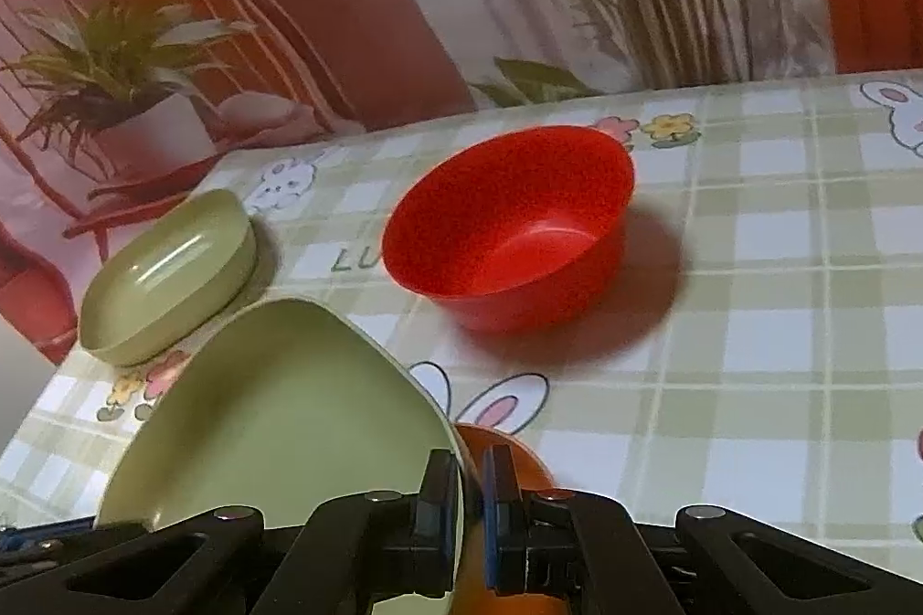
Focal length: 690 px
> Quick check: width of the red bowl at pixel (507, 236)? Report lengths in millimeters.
110
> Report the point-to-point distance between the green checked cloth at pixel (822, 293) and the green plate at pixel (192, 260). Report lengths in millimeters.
424
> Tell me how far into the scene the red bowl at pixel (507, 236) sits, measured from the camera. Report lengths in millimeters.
348
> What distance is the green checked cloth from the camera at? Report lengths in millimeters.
255
